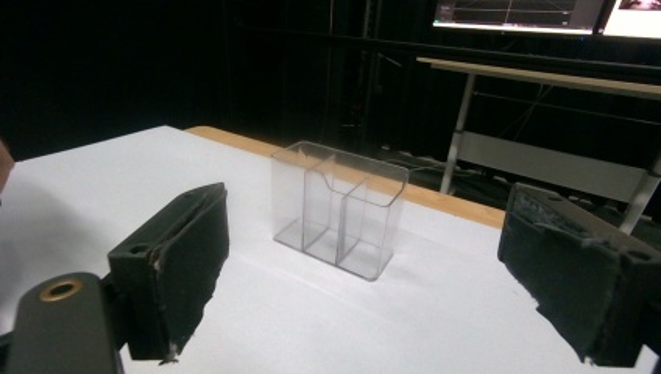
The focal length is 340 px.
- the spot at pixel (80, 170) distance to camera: 0.50 meters
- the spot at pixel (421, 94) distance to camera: 2.09 meters
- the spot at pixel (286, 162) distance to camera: 0.33 meters
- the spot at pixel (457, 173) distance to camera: 2.10 meters
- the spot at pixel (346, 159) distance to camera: 0.36 meters
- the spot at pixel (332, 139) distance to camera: 1.76 meters
